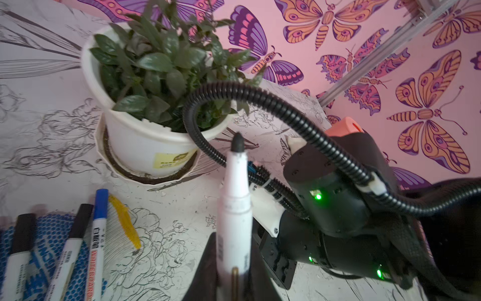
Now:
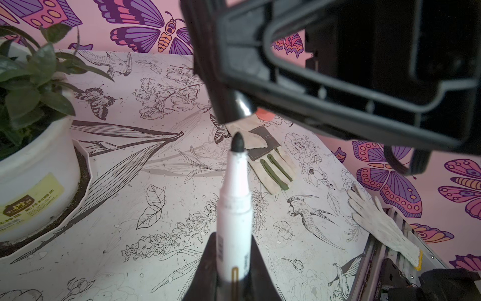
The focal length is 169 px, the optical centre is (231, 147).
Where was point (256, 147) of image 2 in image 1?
hidden
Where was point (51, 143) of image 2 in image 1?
[224, 127]
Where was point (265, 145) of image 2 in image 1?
hidden
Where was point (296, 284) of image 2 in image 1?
out of view
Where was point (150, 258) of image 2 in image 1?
hidden
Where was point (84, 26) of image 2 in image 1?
hidden
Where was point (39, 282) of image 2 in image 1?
[159, 212]
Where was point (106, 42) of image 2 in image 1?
hidden
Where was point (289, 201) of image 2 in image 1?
hidden
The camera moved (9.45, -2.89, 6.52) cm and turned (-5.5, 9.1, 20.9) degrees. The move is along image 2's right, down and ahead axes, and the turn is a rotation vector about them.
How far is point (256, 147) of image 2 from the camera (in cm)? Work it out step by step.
In image 1: hidden, so can't triangulate
Depth ≈ 43.4 cm
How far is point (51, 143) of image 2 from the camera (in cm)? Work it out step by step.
In image 1: (224, 127)
Lens distortion: small
With the camera's turn undone = (224, 127) rotated by (5.5, -9.1, -20.9) degrees = (187, 119)
Shift in x = 187 − 51 = 136 px
Pixels from centre = 187 − 231 = -44 px
Depth = (focal length × move right − pixels from centre × move ahead) / shift = (169 × 9.45 − (-44) × 6.52) / 136 = (1597.05 − (-286.88)) / 136 = 1883.93 / 136 = 13.9 cm
